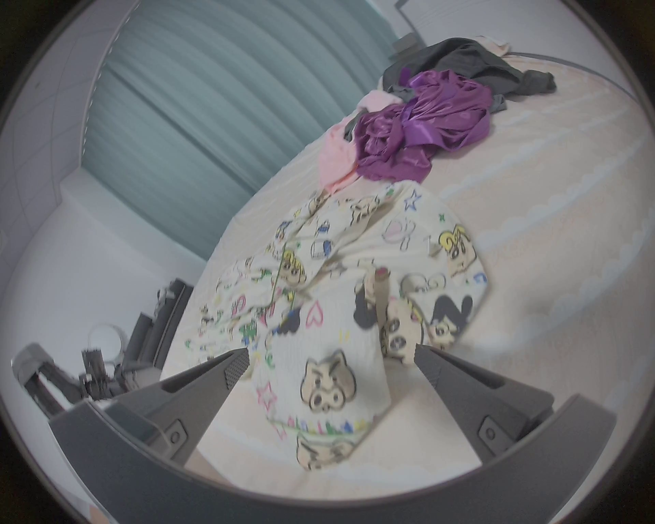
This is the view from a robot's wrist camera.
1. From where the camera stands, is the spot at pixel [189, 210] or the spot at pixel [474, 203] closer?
The spot at pixel [474, 203]
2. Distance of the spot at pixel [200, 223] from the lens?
5.9 ft
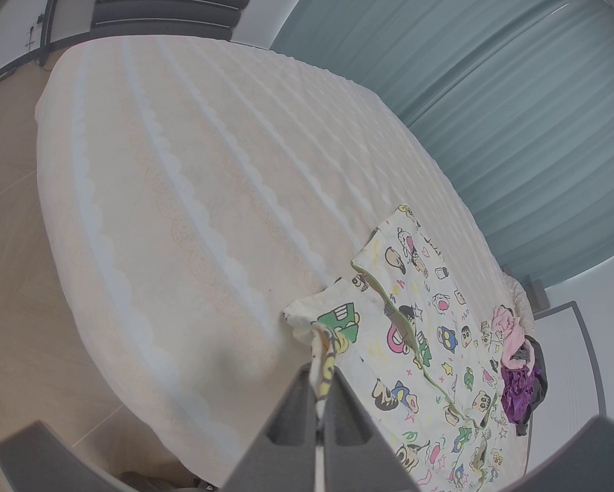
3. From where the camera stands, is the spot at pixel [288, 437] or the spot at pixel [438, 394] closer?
The spot at pixel [288, 437]
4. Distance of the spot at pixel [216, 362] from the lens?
0.4 ft
